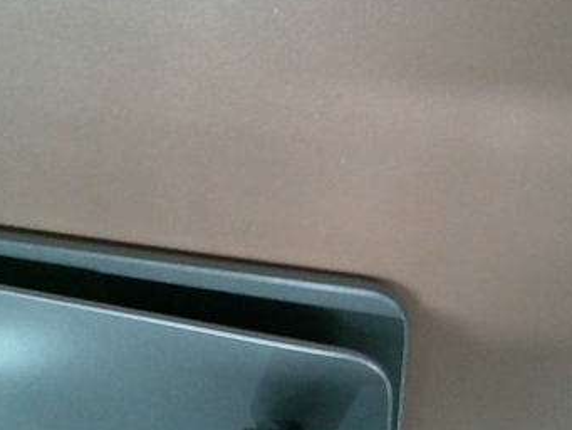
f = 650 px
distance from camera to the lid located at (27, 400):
7.7 in
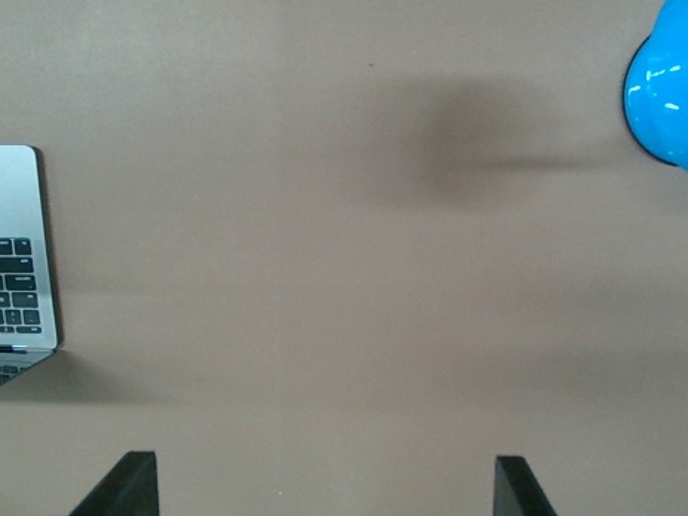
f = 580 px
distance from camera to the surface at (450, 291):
22.9 in
